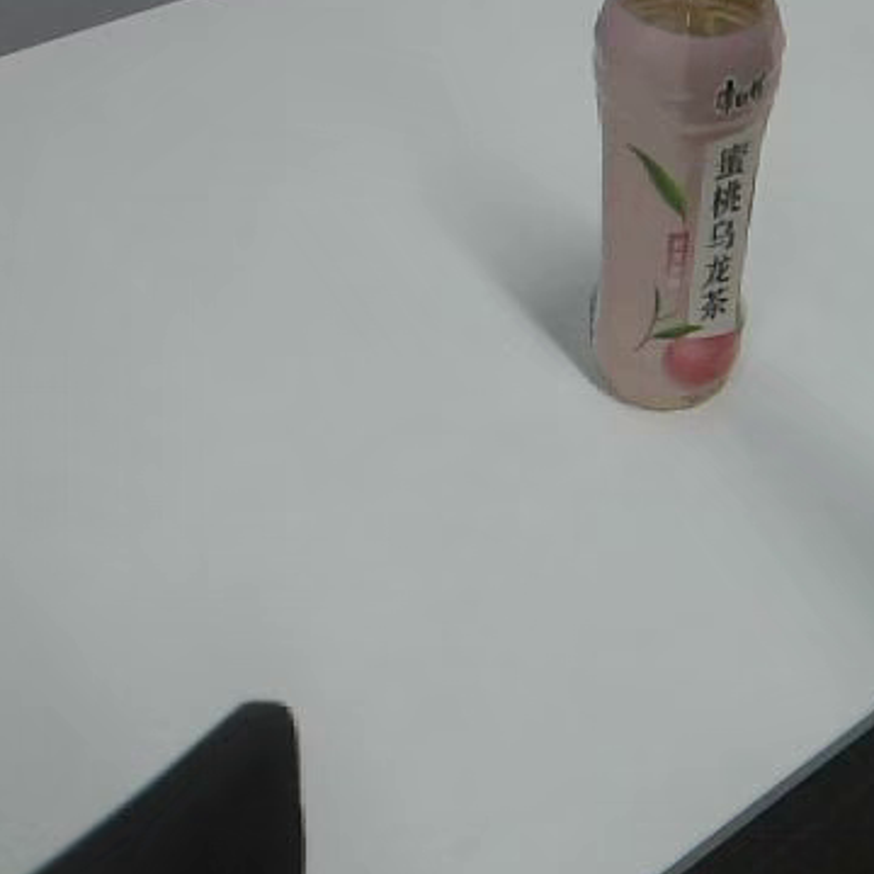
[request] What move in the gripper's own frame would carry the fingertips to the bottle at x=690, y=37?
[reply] 2.4 cm right, then 5.7 cm up, then 29.2 cm forward
